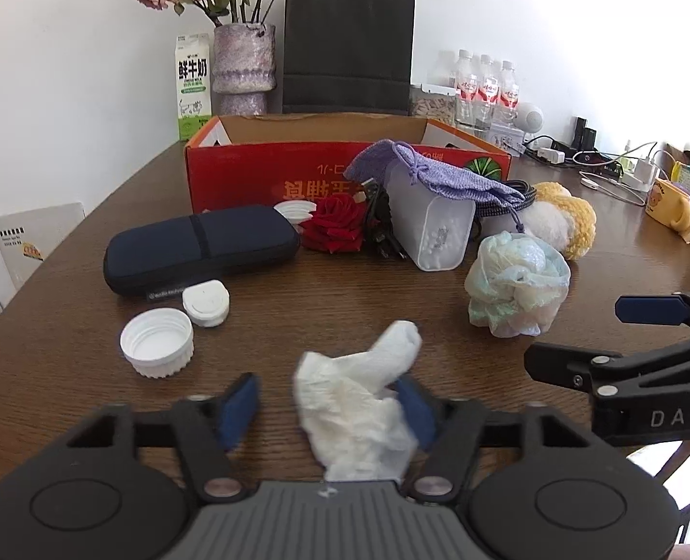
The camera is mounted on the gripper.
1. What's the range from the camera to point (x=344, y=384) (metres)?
roughly 0.147 m
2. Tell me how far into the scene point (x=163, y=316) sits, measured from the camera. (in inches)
roughly 7.2 in
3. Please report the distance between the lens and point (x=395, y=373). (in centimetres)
roughly 15.0 cm
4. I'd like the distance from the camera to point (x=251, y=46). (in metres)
roughly 0.574 m
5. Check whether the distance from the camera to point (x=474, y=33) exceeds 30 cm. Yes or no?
yes
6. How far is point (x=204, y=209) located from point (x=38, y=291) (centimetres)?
roughly 17.1 cm
